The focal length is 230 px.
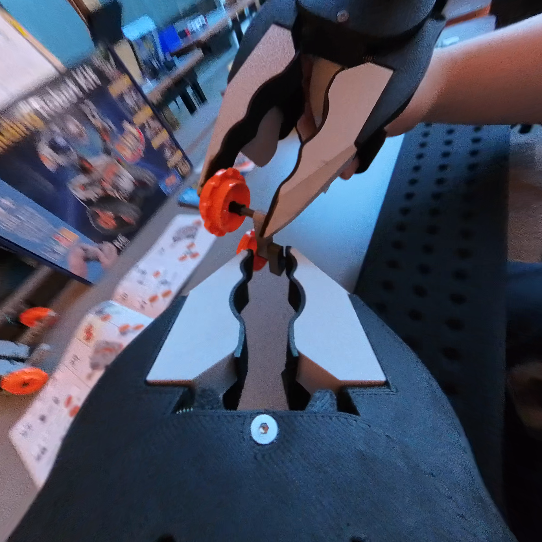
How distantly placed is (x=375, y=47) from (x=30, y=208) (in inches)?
17.05

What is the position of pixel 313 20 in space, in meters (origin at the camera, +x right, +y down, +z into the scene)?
(0.022, -0.131, 0.119)

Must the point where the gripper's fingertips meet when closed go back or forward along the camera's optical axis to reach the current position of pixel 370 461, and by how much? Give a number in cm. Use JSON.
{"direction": "back", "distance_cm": 10.7}

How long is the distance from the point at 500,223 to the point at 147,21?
2692 mm

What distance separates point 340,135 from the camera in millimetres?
112

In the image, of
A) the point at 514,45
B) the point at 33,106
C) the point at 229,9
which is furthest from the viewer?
the point at 229,9

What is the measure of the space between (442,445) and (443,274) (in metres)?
0.16

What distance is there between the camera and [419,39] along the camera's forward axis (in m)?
0.11

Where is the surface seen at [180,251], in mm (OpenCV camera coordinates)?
(-141, -31, 354)

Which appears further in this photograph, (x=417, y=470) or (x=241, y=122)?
(x=241, y=122)

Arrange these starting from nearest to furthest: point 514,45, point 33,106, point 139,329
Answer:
point 514,45
point 139,329
point 33,106

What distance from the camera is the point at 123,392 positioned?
0.200ft

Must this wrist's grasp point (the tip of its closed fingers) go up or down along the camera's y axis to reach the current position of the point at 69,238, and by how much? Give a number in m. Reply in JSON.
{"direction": "up", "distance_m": 0.037}

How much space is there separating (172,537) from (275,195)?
116mm

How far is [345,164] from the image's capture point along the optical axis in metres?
0.12

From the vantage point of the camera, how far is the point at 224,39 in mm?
2099

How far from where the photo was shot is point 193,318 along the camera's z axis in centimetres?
8.4

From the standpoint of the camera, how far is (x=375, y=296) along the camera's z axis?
187 millimetres

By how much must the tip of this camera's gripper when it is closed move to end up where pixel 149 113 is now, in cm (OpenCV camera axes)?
(-22.0, -27.2, 26.0)

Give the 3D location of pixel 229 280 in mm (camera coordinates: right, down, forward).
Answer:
(-19, 4, 103)

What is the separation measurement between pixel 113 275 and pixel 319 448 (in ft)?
1.45

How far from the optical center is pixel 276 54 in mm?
123

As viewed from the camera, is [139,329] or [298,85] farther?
[139,329]

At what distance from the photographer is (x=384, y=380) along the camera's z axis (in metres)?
0.06

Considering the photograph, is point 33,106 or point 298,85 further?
point 33,106

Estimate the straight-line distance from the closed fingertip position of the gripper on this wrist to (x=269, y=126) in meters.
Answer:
0.08

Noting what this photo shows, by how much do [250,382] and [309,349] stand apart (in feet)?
0.51
